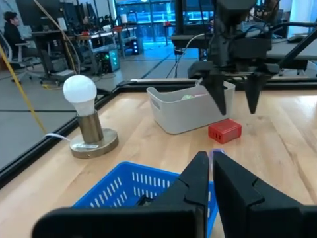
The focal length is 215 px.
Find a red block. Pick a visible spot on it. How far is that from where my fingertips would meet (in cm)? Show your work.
Where the fingertips would meet: at (208, 159), depth ≈ 11.0 cm
Red block: at (224, 130), depth ≈ 48.1 cm
Forward = object depth - fingertip depth = 48.1 - 11.0 = 37.1 cm
Right of the fingertips ≈ 7.1 cm
Down from the fingertips ≈ -0.1 cm
Straight-line distance = √(forward² + right² + down²) = √(37.1² + 7.1² + (-0.1)²) = 37.8 cm
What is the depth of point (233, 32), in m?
0.362
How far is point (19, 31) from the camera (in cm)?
373.0
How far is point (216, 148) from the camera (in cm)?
46.7
